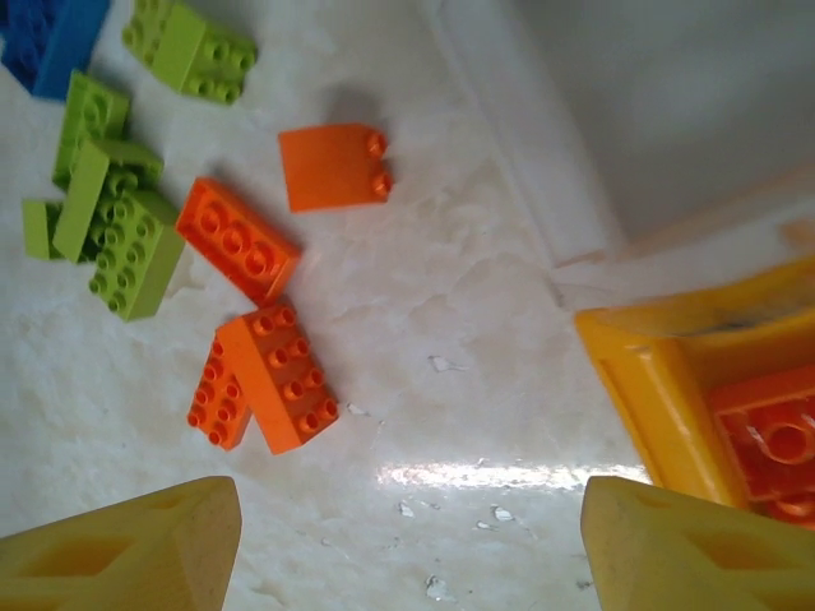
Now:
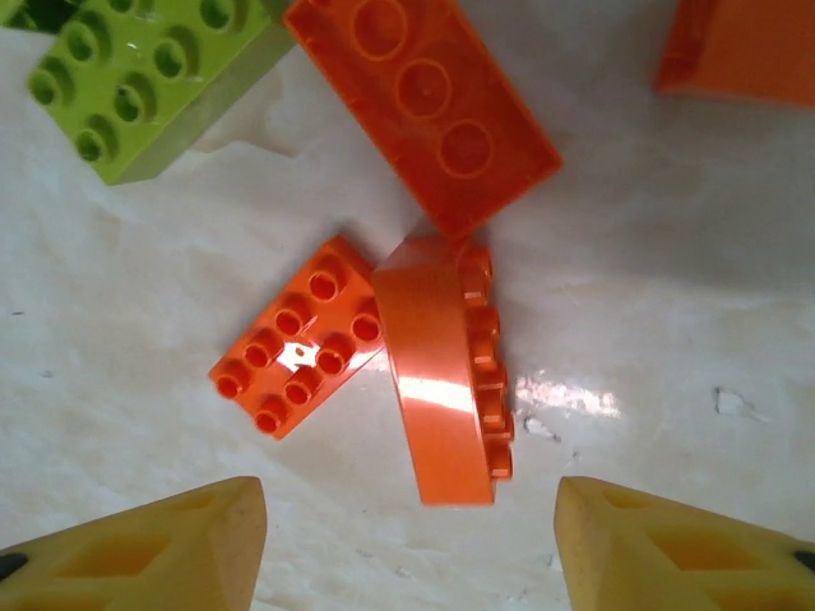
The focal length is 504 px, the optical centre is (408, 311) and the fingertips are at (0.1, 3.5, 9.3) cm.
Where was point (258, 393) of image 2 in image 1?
[210, 422]
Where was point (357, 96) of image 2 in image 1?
[208, 252]
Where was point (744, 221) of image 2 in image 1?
[396, 258]
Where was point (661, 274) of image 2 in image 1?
[374, 298]
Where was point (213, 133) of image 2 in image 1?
[170, 286]
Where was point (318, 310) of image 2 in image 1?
[222, 363]
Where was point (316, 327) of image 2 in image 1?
[224, 373]
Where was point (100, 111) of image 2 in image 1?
[115, 288]
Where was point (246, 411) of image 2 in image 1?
[206, 435]
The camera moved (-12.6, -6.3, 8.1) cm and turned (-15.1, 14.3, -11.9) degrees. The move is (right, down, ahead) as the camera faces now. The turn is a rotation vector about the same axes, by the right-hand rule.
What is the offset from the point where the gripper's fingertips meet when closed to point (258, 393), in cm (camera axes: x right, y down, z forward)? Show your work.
In image 1: (210, 422)
Lens distortion: small
Without the rotation = (210, 422) rotated by (15.1, -14.3, 11.9) degrees = (42, 231)
Disparity in x = 42 − 258 = -216 px
Pixels from centre = 42 − 408 = -366 px
Depth = (focal length × move right − pixels from centre × move ahead) ÷ disparity = (504 × (-12.6) − (-366) × 8.1) ÷ (-216) = (-6350.4 − (-2964.6)) ÷ (-216) = -3385.8 ÷ (-216) = 15.7 cm
Right of the camera = (x − centre x) × depth ÷ focal length = (258 − 408) × 15.7 ÷ 504 = -4.7 cm
Down from the camera = (y − centre y) × depth ÷ focal length = (393 − 311) × 15.7 ÷ 504 = 2.6 cm
Offset = (right, down, depth) − fingertips = (-4.7, 2.6, 15.7) − (0.1, 3.5, 9.3) = (-4.8, -0.9, 6.4) cm
Between the fingers? no
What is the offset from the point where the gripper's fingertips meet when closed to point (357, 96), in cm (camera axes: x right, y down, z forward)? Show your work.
In image 1: (208, 252)
Lens distortion: small
Without the rotation = (208, 252) rotated by (15.1, -14.3, 11.9) degrees = (53, 22)
Disparity in x = 53 − 357 = -304 px
Pixels from centre = 53 − 408 = -355 px
Depth = (focal length × move right − pixels from centre × move ahead) ÷ disparity = (504 × (-12.6) − (-355) × 8.1) ÷ (-304) = (-6350.4 − (-2875.5)) ÷ (-304) = -3474.9 ÷ (-304) = 11.4 cm
Right of the camera = (x − centre x) × depth ÷ focal length = (357 − 408) × 11.4 ÷ 504 = -1.2 cm
Down from the camera = (y − centre y) × depth ÷ focal length = (96 − 311) × 11.4 ÷ 504 = -4.9 cm
Offset = (right, down, depth) − fingertips = (-1.2, -4.9, 11.4) − (0.1, 3.5, 9.3) = (-1.3, -8.4, 2.1) cm
Between the fingers? no
